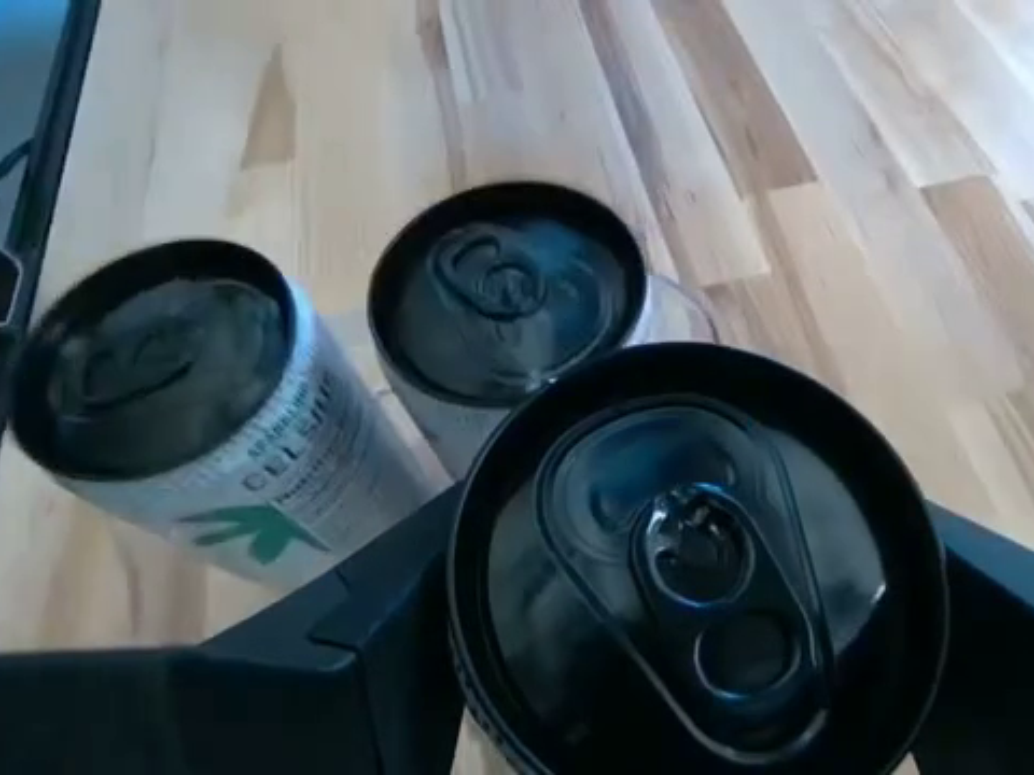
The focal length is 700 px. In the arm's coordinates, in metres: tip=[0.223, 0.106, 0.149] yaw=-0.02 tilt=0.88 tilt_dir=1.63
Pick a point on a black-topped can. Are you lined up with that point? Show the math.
Black-topped can: at (701, 582)
Spot straight below the gripper: (674, 509)
Offset right in the picture ≈ 0.002 m
Offset up in the picture ≈ -0.018 m
Picture right, in the arm's axes = (cos(yaw), sin(yaw)) = (cos(-0.02), sin(-0.02)) = (1.000, -0.020)
Picture up, in the arm's axes = (-sin(yaw), cos(yaw)) = (0.020, 1.000)
Move = offset right × picture right + offset up × picture up = 0.002 × (1.000, -0.020) + (-0.018) × (0.020, 1.000) = (0.002, -0.018) m
Target = tip + move = (0.223, 0.106) + (0.002, -0.018) = (0.225, 0.088) m
Length of the move = √(0.002² + (-0.018)²) = 0.018 m
Lined up (within 0.02 m)? 0.018 < 0.02, so yes
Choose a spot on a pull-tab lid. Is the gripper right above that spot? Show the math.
Pull-tab lid: at (509, 278)
Spot straight below the gripper: (674, 509)
Offset right in the picture ≈ -0.030 m
Offset up in the picture ≈ 0.047 m
Picture right, in the arm's axes = (cos(yaw), sin(yaw)) = (cos(-0.02), sin(-0.02)) = (1.000, -0.020)
Picture up, in the arm's axes = (-sin(yaw), cos(yaw)) = (0.020, 1.000)
Move = offset right × picture right + offset up × picture up = -0.030 × (1.000, -0.020) + 0.047 × (0.020, 1.000) = (-0.029, 0.048) m
Target = tip + move = (0.223, 0.106) + (-0.029, 0.048) = (0.194, 0.154) m
Length of the move = √((-0.029)² + 0.048²) = 0.056 m
Lined up (within 0.02 m)? 0.056 ≥ 0.02, so no
